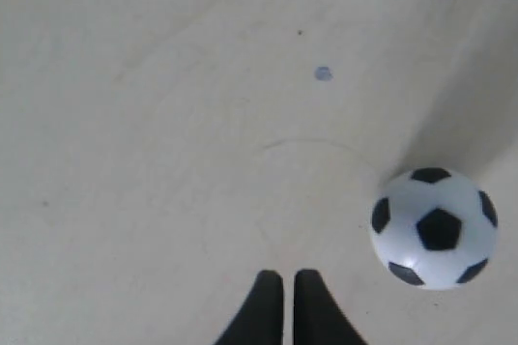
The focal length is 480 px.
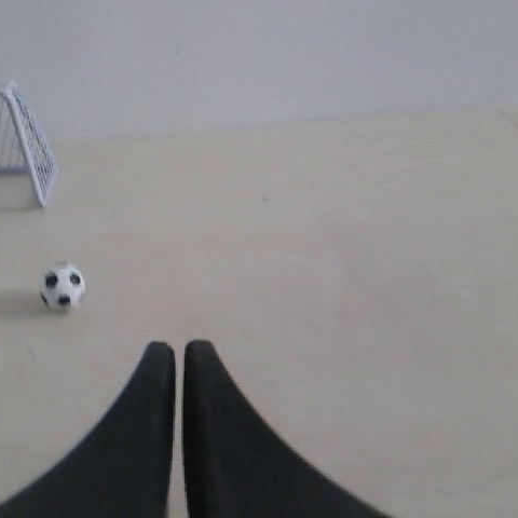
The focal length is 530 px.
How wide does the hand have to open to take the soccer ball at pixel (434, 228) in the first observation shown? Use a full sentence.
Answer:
The soccer ball at pixel (434, 228) in the first observation shown is approximately 1.3 inches in width.
